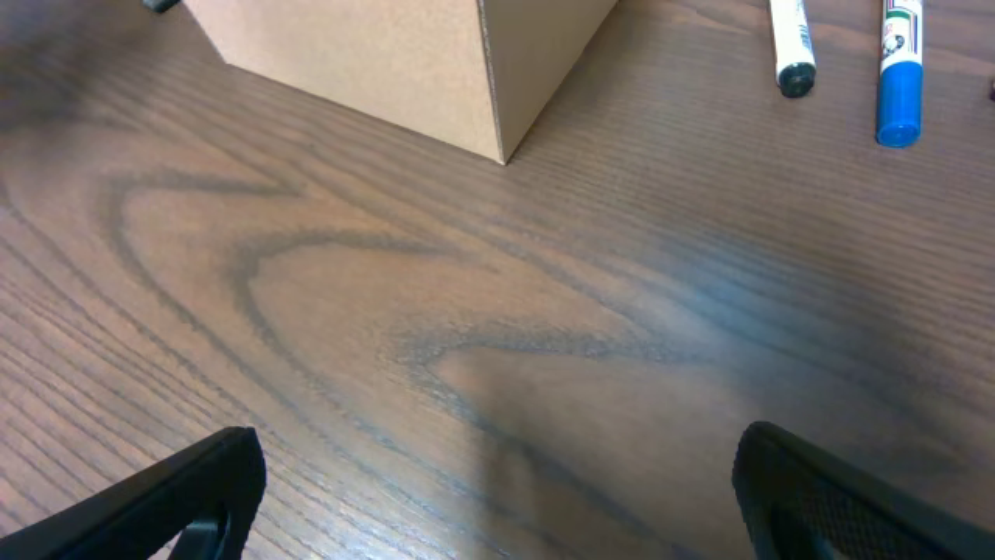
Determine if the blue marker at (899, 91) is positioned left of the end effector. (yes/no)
No.

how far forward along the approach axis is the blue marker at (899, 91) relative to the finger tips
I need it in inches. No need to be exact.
It's 6 in.

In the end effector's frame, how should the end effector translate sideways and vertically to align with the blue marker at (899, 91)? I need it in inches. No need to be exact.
Go 7 in right and 2 in up.

